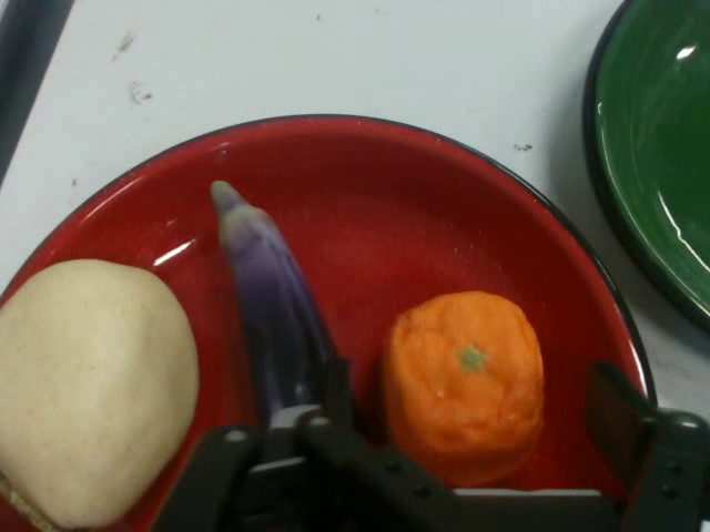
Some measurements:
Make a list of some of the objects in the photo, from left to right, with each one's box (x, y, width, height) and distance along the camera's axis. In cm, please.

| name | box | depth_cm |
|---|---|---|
| red plate | [0, 116, 655, 415] | 28.1 |
| beige round bun | [0, 259, 199, 270] | 21.3 |
| purple eggplant | [211, 182, 125, 244] | 23.4 |
| green plate | [585, 0, 125, 331] | 28.1 |

